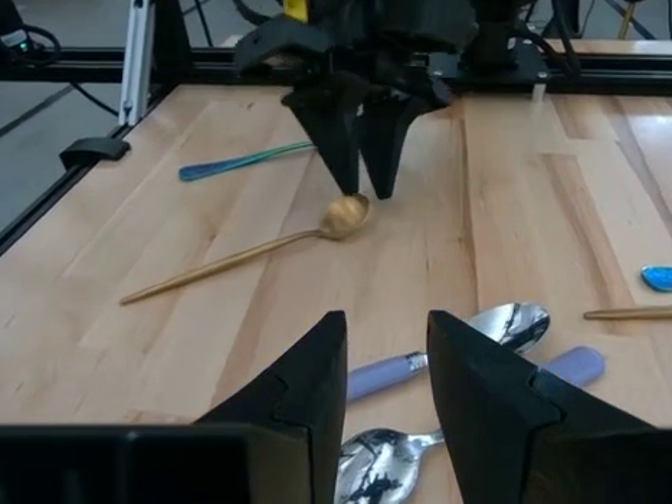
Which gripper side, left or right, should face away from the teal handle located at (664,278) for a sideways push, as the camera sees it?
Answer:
left
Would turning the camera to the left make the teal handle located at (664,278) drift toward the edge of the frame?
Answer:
yes
